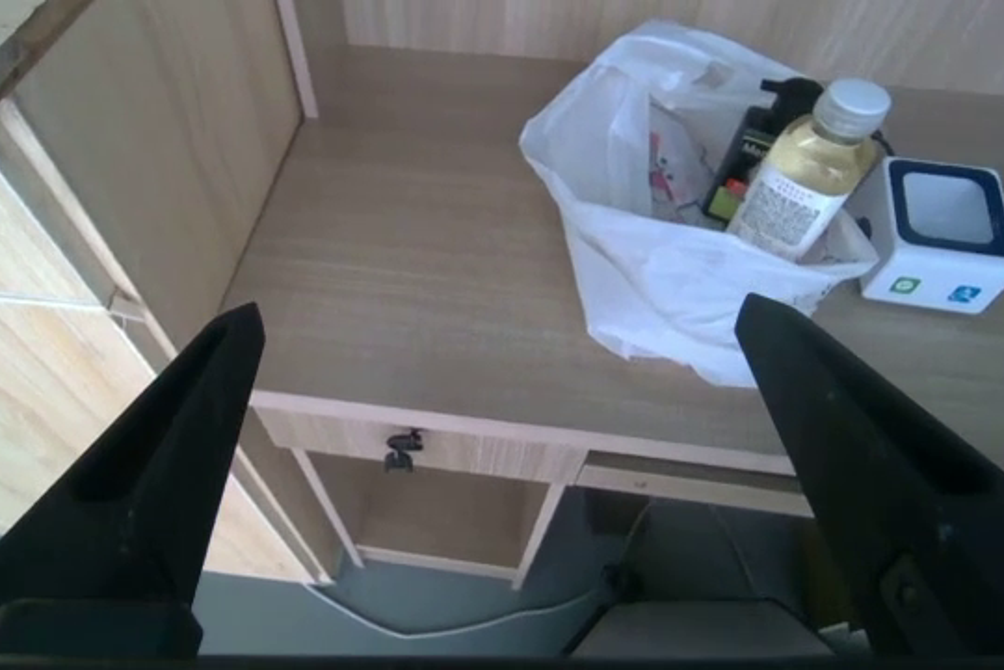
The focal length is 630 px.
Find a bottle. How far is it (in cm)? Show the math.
Location: (822, 155)
Edges: (777, 138), (850, 193)
Span in the image = √((850 - 777)² + (193 - 138)²) = 91 px
Physical span ≈ 5.9 cm
Distance = focal length × physical span / span in the image = 630 × 5.9 / 91 = 40.8 cm
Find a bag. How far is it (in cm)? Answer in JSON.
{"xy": [623, 146], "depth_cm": 57.1}
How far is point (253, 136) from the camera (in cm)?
53.2
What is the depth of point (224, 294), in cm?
51.3
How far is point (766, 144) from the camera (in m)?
0.485
